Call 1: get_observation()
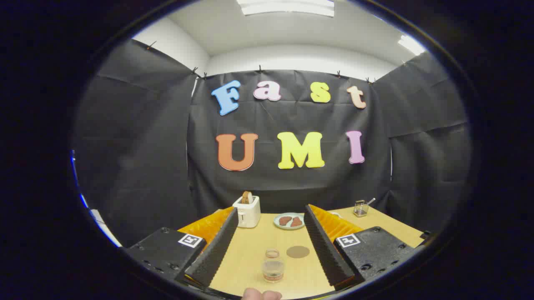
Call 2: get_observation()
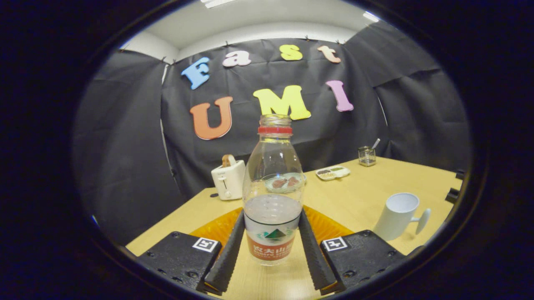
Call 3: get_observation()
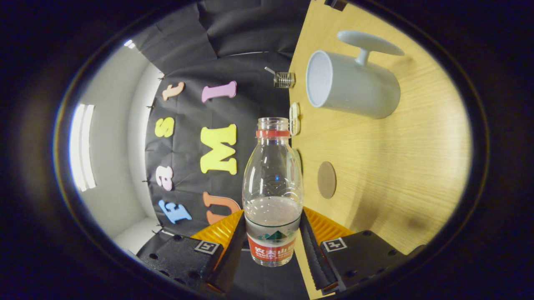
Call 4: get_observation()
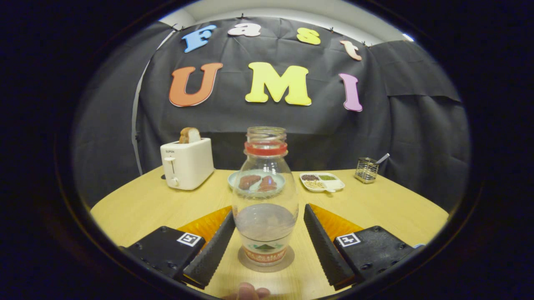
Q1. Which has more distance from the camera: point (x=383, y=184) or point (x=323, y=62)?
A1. point (x=323, y=62)

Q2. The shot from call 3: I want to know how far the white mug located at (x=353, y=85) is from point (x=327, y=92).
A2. The distance is about 2.8 cm.

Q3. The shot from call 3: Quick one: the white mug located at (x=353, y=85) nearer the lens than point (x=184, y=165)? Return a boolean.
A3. true

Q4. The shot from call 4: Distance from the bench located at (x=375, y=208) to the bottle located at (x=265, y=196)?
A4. That's roughly 39.1 cm.

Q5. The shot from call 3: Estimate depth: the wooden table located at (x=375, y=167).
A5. Somewhere near 14.8 cm.

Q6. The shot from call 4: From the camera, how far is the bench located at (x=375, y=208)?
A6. Looks like 28.1 cm.

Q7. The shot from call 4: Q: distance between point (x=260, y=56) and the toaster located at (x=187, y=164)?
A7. Close to 74.1 cm.

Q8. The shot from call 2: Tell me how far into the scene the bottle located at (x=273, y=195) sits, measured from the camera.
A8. 10.5 cm or so.

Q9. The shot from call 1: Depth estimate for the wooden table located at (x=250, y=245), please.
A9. About 48.1 cm from the camera.

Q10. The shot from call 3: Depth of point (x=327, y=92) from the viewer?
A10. Roughly 10.0 cm from the viewpoint.

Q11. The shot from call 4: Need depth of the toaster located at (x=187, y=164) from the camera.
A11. Its depth is about 34.4 cm.

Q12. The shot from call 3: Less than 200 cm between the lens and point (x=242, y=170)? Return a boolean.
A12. true

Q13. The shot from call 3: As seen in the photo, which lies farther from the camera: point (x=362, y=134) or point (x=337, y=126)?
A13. Point (x=337, y=126).

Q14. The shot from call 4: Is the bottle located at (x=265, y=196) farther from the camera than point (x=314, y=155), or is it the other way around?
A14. My answer is point (x=314, y=155).

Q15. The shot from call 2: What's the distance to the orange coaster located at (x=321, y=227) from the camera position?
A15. Somewhere near 9.4 cm.

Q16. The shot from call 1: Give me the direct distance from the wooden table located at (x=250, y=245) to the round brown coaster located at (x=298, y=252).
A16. approx 21.5 cm

